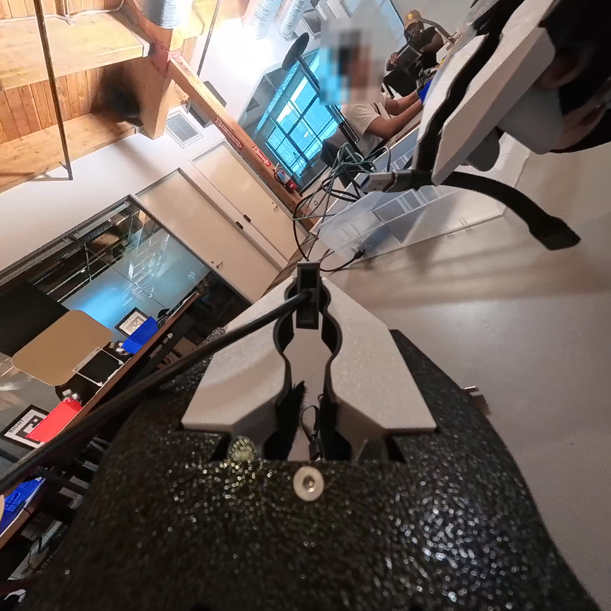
The depth of the spot at (67, 204) is 3.2 meters.
The estimated depth of the spot at (188, 343) from the camera is 3.9 meters.
The spot at (263, 276) sits 4.7 meters from the camera.
From the look of it, the spot at (116, 26) is 2.7 meters from the camera.
